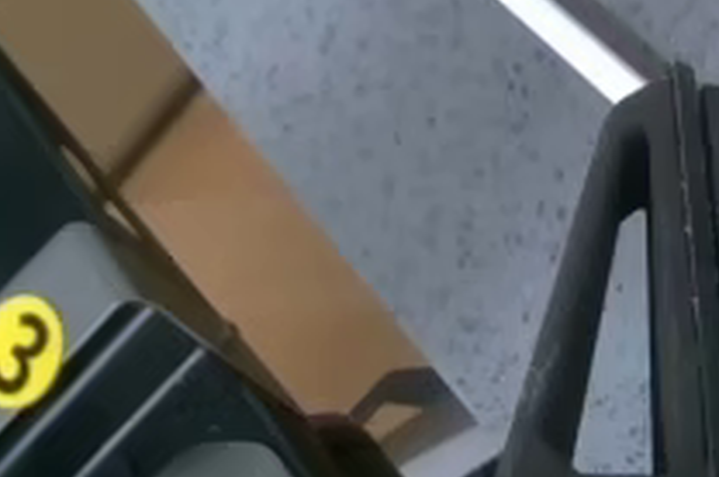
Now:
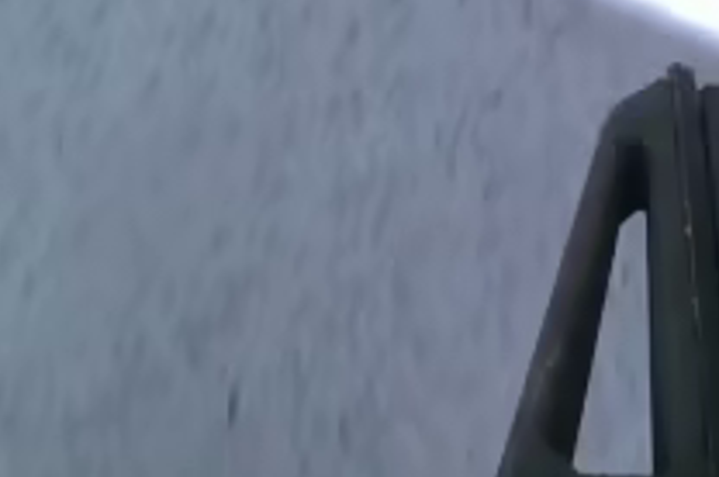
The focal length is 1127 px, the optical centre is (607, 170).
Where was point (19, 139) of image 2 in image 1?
out of view
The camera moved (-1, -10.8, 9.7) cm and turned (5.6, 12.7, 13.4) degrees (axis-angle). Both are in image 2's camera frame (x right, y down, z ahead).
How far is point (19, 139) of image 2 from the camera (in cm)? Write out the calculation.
Match in image 1: out of view, so can't triangulate
Estimated depth ≈ 34.2 cm
